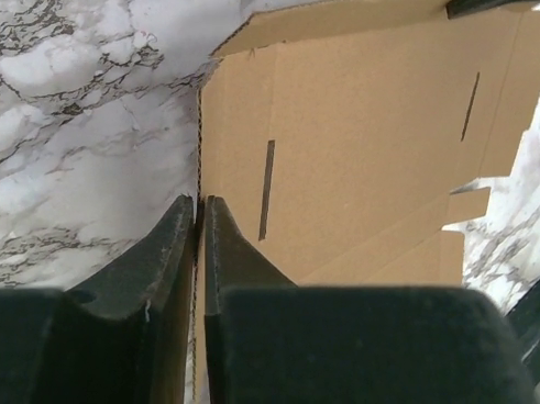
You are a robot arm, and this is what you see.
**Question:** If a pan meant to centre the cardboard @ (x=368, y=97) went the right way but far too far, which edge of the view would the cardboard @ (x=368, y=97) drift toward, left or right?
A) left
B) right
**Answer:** A) left

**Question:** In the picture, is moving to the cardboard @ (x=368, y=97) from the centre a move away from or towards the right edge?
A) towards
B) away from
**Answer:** A) towards

